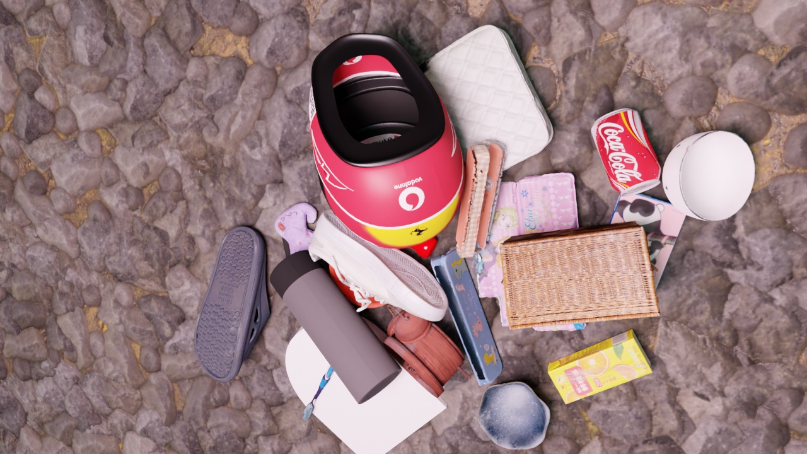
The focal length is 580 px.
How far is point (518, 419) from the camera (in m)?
0.86
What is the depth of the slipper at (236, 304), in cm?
102.0
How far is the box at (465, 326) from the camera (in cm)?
88.7
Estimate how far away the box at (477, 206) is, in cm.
82.4
